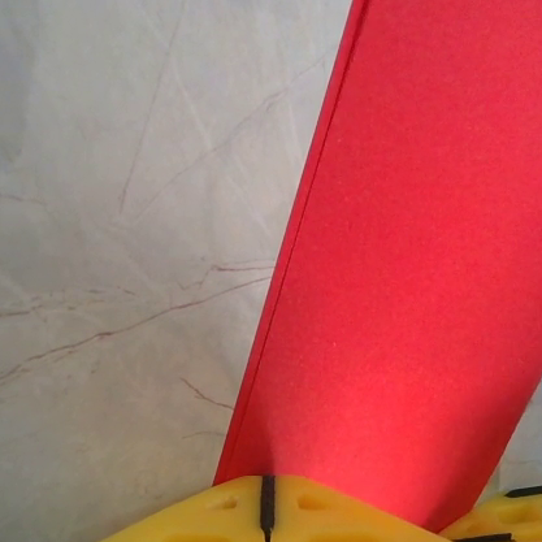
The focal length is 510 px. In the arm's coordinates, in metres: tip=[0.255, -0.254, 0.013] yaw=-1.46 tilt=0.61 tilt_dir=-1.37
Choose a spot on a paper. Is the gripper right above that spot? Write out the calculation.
Paper: pixel (452, 258)
Spot straight below the gripper: (262, 498)
Offset right in the picture ≈ 0.044 m
Offset up in the picture ≈ 0.039 m
Picture right, in the arm's axes = (cos(yaw), sin(yaw)) = (cos(-1.46), sin(-1.46)) = (0.111, -0.994)
Picture up, in the arm's axes = (-sin(yaw), cos(yaw)) = (0.994, 0.111)
Move = offset right * picture right + offset up * picture up = 0.044 * (0.111, -0.994) + 0.039 * (0.994, 0.111) = (0.044, -0.039) m
New position = tip + move = (0.255, -0.254) + (0.044, -0.039) = (0.299, -0.293) m
Length of the move = sqrt(0.044^2 + (-0.039)^2) = 0.059 m
Lined up (within 0.02 m)? 0.059 >= 0.02, so no
